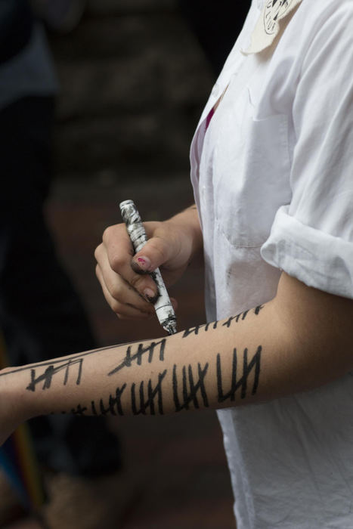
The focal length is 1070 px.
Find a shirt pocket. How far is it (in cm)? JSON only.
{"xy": [250, 177], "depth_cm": 92.2}
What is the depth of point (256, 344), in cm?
92.3
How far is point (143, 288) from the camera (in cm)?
102.8
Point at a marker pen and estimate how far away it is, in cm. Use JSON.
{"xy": [137, 244], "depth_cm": 105.3}
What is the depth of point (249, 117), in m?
0.92
